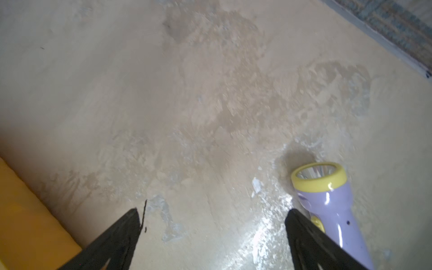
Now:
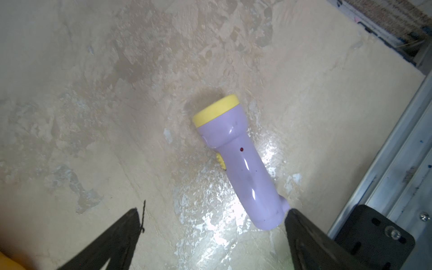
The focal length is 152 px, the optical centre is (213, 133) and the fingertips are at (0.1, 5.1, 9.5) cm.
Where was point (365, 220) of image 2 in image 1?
out of view
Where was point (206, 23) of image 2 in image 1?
[304, 89]
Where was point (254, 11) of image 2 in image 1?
[352, 83]
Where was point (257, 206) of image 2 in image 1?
out of view
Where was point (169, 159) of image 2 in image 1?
[254, 207]
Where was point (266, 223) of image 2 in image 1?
out of view
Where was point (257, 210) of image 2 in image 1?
out of view
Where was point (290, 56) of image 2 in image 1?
[386, 128]
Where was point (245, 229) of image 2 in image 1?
out of view
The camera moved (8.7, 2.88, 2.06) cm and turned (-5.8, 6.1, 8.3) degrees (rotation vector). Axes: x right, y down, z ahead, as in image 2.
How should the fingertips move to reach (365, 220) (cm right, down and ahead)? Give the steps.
In image 1: out of view, so can't triangulate
Depth: about 16.3 cm
Right of the camera: about 16.4 cm
Down from the camera: about 8.7 cm
From the fingertips = (right, down, depth) - fingertips = (16.4, 8.7, 16.3) - (0.1, 5.1, 9.5) = (16.3, 3.6, 6.8) cm
Between the fingers? no
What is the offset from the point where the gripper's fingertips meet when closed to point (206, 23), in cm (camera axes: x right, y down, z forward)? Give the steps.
In image 1: (304, 89)
Lens distortion: small
Without the rotation = (304, 89) rotated by (5.8, -6.1, -8.3) degrees = (278, 63)
Parallax in x = 278 - 206 = 72 px
Pixels from centre = 278 - 213 = 65 px
Depth = (focal length * move right - pixels from centre * move ahead) / parallax = (152 * 8.7 - 65 * 2.06) / 72 = (1322.4 - 133.9) / 72 = 1188.5 / 72 = 16.5 cm
Right of the camera: about -0.7 cm
Down from the camera: about -11.2 cm
From the fingertips = (right, down, depth) - fingertips = (-0.7, -11.2, 16.5) - (0.1, 5.1, 9.5) = (-0.8, -16.3, 7.0) cm
Between the fingers? no
